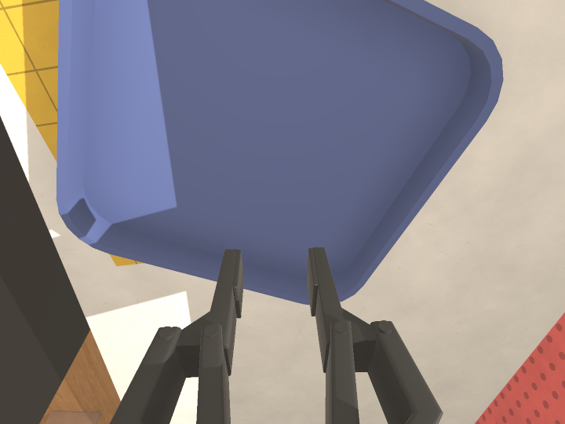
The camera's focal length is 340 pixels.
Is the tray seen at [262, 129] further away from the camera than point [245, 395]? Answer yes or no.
No
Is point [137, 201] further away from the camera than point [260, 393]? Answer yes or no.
No
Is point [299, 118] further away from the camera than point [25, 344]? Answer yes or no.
No
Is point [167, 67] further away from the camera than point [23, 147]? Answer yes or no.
No
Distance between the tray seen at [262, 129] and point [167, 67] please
Looks like 0.080 m.
